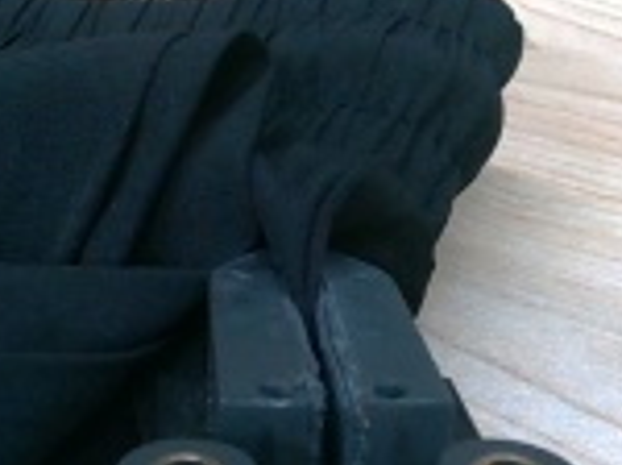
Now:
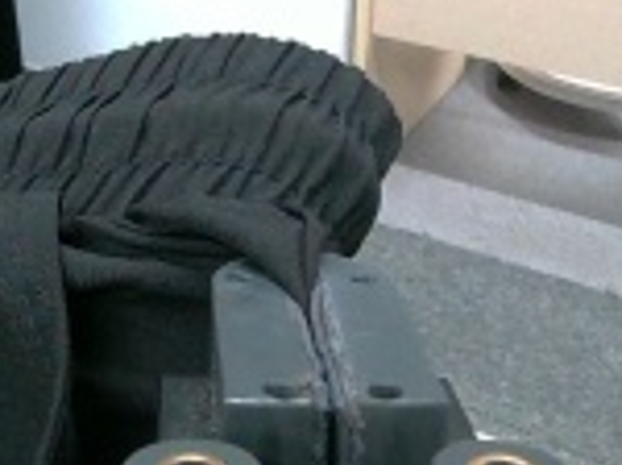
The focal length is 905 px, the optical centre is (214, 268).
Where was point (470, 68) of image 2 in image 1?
out of view
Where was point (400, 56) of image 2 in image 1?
out of view
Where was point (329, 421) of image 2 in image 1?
on the gripper
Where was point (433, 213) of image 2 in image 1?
out of view
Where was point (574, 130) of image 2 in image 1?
out of view
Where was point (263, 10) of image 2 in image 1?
out of view
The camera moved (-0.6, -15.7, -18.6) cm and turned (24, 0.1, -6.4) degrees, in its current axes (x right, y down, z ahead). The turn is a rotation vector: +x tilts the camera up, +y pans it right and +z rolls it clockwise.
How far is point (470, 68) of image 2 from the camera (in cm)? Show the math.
Match in image 1: out of view, so can't triangulate
Depth by eye ≈ 208.5 cm
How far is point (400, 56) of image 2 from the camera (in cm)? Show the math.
Match in image 1: out of view, so can't triangulate
Depth by eye ≈ 167.3 cm
